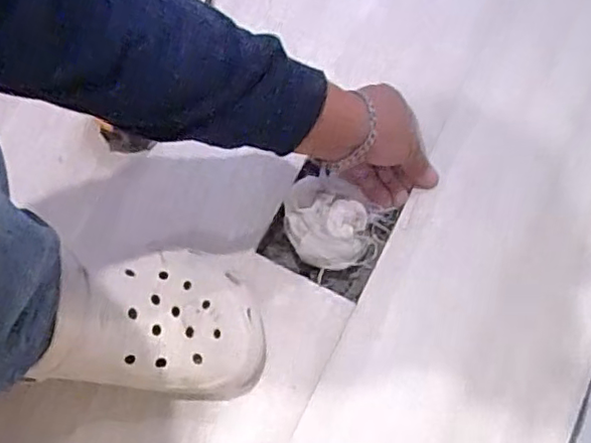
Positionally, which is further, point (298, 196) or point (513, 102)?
point (513, 102)

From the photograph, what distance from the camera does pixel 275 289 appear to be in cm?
53.7

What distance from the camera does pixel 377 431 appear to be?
493 millimetres

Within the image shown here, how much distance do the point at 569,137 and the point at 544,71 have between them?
0.073 m

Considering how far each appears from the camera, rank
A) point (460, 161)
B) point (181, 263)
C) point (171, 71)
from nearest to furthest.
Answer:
1. point (171, 71)
2. point (181, 263)
3. point (460, 161)

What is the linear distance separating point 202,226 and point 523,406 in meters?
0.313

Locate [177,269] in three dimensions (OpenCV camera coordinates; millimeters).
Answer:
(-96, 39, 511)

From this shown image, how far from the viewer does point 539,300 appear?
1.703ft

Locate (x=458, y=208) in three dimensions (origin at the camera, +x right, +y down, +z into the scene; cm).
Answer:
(14.8, -1.1, 55.6)

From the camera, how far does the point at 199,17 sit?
1.242 ft

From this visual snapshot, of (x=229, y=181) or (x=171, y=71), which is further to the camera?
(x=229, y=181)

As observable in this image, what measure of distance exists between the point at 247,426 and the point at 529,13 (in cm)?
47.6

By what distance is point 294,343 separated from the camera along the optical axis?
522 millimetres

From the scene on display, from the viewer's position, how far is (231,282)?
507 millimetres

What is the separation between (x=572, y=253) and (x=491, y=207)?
3.12 inches

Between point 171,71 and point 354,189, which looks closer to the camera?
point 171,71

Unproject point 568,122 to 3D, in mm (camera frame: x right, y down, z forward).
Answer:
(261, -95, 582)

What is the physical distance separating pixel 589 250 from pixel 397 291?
0.568 ft

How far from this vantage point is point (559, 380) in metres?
0.493

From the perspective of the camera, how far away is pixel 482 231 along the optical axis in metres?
0.548

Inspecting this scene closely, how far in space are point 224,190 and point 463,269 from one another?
0.228 meters

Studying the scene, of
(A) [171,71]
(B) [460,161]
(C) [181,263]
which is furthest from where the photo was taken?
(B) [460,161]

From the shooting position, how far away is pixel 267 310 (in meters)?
0.530
